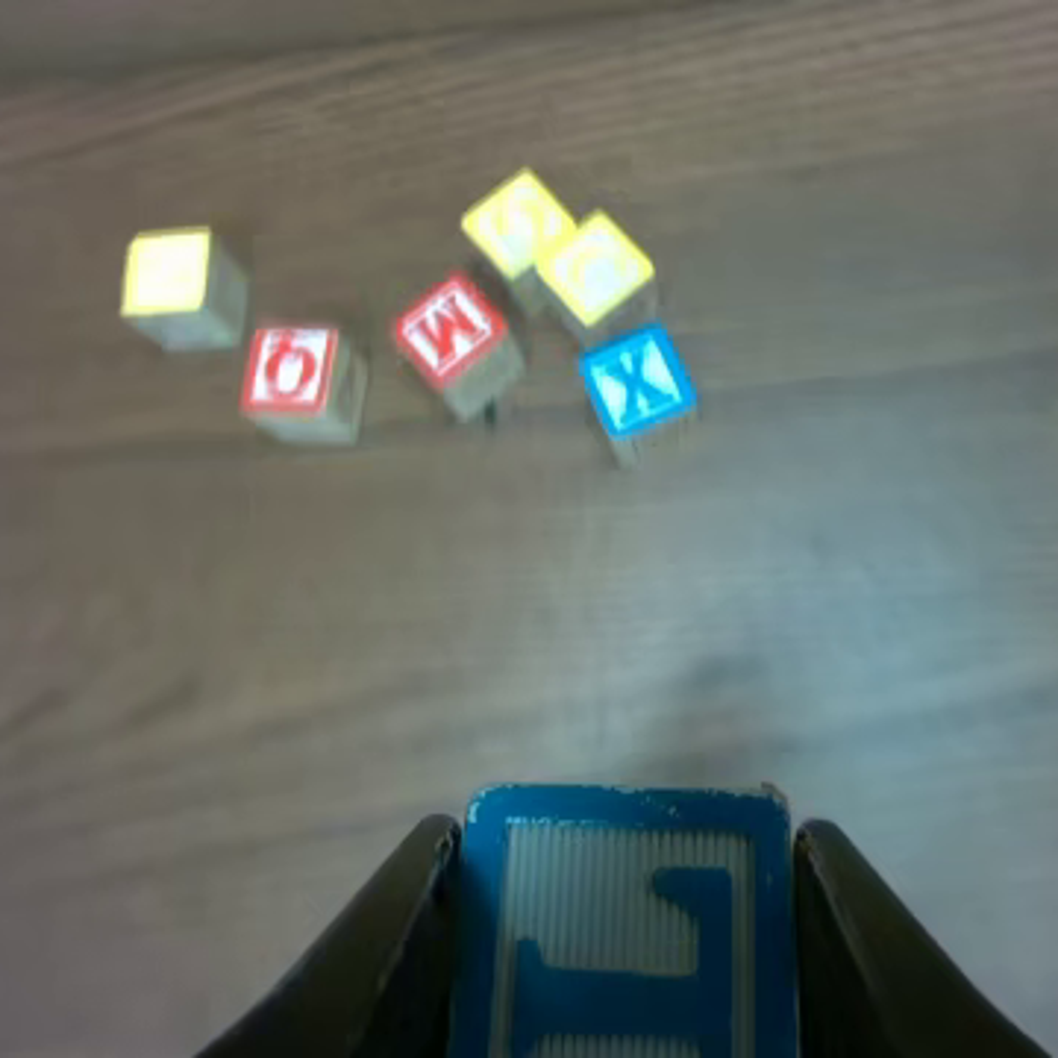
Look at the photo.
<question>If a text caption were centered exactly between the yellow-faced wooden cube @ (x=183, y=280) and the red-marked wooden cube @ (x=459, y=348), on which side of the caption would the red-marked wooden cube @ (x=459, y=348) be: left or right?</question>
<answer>right</answer>
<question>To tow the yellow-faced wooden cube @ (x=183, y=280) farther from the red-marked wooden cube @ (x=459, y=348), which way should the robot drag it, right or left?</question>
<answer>left</answer>
